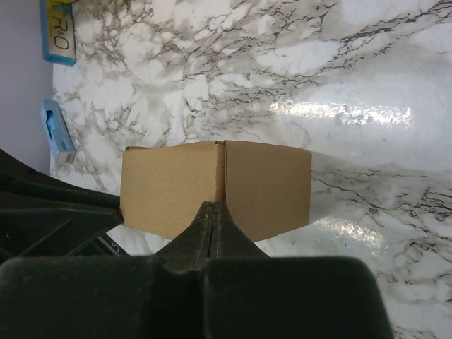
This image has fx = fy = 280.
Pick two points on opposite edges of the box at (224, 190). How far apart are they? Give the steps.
Actual span ≈ 14.6 cm
Endpoints: (121, 187), (309, 193)
Apparent span = √((309 - 121)² + (193 - 187)²) = 188 px
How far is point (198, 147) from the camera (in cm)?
15.7
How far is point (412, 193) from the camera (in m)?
0.175
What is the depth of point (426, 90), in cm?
16.8
